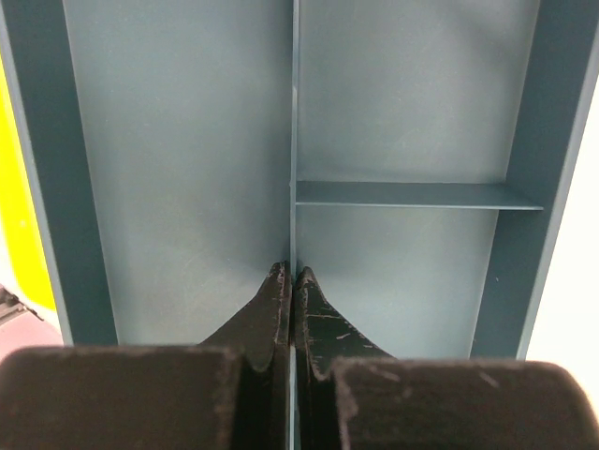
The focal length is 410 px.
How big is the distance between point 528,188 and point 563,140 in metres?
0.020

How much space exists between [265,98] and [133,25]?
5.1 centimetres

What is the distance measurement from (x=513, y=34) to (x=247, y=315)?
0.123m

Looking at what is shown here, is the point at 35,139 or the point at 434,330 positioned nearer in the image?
the point at 35,139

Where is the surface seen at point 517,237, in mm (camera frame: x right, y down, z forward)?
(76, 4, 142)

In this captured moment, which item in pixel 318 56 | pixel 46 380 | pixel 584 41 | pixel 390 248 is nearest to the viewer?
pixel 46 380

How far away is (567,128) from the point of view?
0.119m

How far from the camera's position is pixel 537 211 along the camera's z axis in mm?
131

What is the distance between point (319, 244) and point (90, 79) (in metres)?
0.104

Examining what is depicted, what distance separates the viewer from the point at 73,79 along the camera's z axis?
142 millimetres

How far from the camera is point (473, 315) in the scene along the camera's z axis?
0.547 feet

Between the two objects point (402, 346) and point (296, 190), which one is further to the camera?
point (402, 346)

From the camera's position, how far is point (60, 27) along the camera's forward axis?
134 mm

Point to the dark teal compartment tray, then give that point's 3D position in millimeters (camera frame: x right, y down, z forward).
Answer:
(170, 141), at (-48, -31, 149)

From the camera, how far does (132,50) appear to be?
139mm

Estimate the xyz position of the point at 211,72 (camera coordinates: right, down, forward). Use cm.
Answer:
(-3.1, -5.3, 14.0)

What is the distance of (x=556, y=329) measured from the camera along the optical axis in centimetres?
29.2

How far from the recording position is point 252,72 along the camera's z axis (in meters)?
0.139
